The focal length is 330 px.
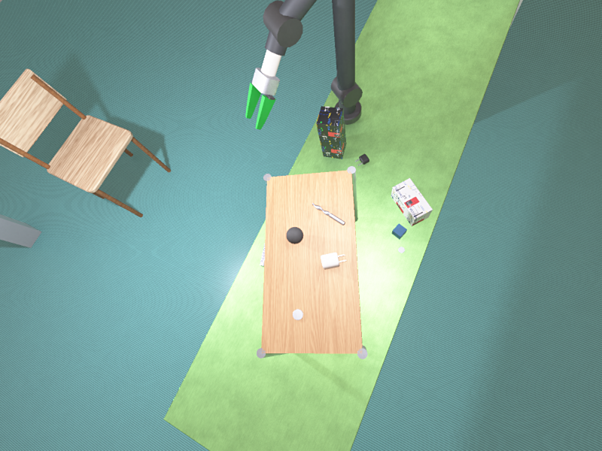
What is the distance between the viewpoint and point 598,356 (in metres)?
1.60

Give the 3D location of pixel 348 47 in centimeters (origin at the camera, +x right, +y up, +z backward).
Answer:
(13.7, 51.7, -95.7)

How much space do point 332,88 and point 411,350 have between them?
1.38m

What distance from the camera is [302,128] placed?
2338 mm

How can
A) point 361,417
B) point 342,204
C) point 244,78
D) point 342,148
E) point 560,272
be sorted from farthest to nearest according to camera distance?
point 244,78 → point 560,272 → point 342,148 → point 361,417 → point 342,204

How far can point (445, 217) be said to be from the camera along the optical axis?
76.87 inches

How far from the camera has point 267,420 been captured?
979mm

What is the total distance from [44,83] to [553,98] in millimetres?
3024

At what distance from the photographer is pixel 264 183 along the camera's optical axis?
2246 millimetres

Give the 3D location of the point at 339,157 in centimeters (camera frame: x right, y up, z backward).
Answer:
(14.2, 25.0, -120.9)

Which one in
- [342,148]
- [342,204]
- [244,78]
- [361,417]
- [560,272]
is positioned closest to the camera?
[342,204]

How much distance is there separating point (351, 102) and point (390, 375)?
4.540 ft

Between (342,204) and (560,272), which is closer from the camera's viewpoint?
(342,204)

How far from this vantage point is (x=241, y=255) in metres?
2.10

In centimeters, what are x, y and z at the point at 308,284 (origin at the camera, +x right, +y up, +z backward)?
(1.6, -13.2, -73.4)

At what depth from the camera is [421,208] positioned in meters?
1.03

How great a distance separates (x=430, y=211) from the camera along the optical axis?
1.03m

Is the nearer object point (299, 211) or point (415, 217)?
point (299, 211)

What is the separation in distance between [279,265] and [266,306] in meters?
0.10

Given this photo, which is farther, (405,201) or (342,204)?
(405,201)

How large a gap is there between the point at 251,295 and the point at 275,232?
40.4cm

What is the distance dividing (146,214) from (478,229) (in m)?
2.16

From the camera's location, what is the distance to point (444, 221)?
1947 mm
